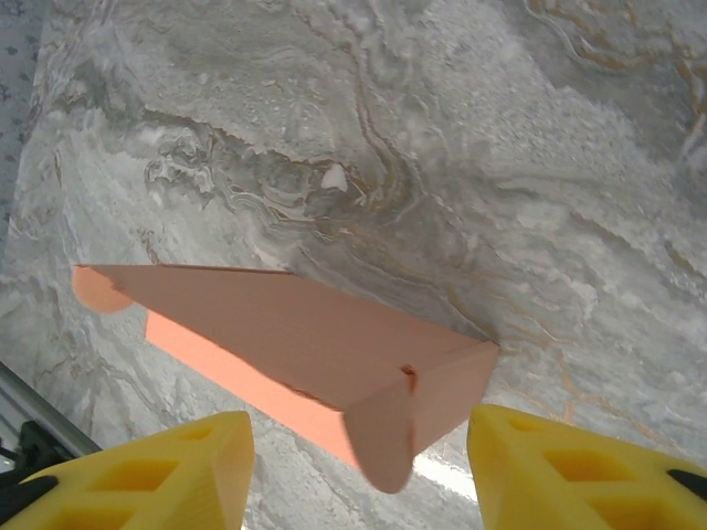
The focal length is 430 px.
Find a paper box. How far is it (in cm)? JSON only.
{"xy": [371, 381], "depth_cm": 13.0}
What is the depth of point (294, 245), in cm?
30.6
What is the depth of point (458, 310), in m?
0.239
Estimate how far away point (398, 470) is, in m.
0.130
